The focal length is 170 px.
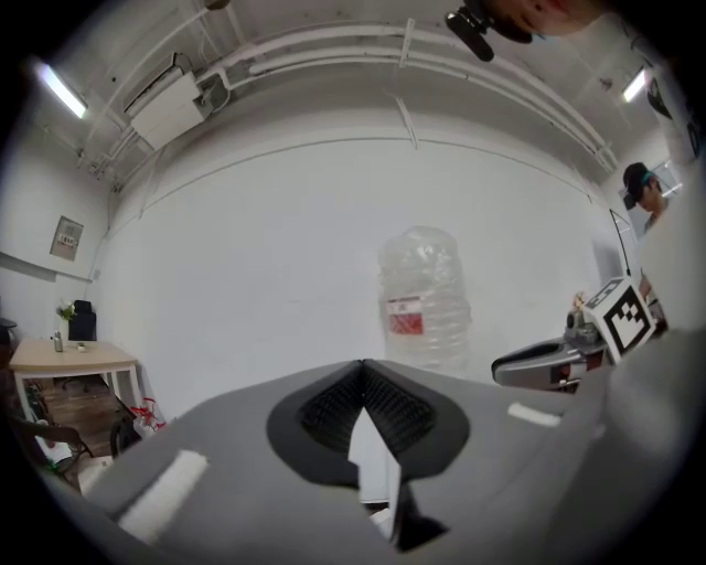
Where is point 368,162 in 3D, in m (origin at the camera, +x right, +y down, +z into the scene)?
(0.075, -0.641, 0.795)

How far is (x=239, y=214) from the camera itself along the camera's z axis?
766 millimetres

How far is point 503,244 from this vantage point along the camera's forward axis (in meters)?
0.682

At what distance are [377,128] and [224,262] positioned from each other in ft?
3.991

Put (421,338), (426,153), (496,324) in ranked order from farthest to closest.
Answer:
(426,153) → (496,324) → (421,338)

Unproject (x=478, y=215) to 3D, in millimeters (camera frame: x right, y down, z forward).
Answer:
(638, -335, 716)

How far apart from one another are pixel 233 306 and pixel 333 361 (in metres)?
0.525

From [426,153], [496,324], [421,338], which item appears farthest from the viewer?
[426,153]

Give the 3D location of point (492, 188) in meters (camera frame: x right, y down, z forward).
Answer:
(0.824, -0.553, 0.752)

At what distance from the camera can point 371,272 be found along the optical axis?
677 mm

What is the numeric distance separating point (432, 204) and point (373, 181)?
319 mm

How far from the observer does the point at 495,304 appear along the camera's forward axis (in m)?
0.628

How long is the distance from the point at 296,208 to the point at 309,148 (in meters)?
0.459

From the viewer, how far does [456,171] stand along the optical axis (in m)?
0.775

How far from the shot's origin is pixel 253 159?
0.853 m

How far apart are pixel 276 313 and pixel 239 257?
0.348 m

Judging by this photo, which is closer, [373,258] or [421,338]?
[421,338]

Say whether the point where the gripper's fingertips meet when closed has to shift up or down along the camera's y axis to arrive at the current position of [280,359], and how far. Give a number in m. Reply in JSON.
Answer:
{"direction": "down", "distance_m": 0.275}

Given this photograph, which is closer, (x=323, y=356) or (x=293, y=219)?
(x=323, y=356)

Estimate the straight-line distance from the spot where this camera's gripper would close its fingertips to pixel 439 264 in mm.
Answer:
361

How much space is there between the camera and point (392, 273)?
458 mm

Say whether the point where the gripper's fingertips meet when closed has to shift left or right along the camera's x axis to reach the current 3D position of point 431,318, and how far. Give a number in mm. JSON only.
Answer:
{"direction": "right", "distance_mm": 183}

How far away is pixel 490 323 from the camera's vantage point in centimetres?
61.2

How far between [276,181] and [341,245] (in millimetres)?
561

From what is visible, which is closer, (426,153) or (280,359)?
(280,359)

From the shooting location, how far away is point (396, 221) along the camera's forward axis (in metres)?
0.719

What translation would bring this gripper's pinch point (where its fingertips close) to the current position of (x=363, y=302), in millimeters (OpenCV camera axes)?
(25, 37, 543)
